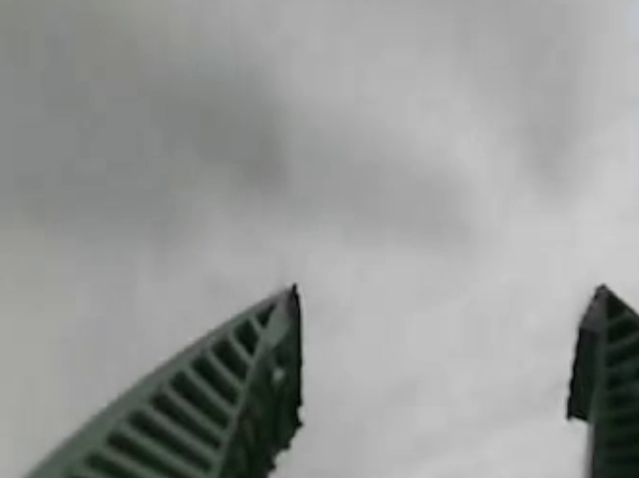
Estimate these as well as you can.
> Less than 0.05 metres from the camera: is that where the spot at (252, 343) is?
Nope.
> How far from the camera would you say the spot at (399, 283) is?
0.142 metres.
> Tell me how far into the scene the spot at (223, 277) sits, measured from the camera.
0.142 metres.
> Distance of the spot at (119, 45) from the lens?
0.124 metres.
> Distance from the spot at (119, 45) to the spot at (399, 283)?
0.057 metres.
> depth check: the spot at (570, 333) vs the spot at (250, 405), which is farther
The spot at (570, 333).
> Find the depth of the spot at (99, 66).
0.125 metres.
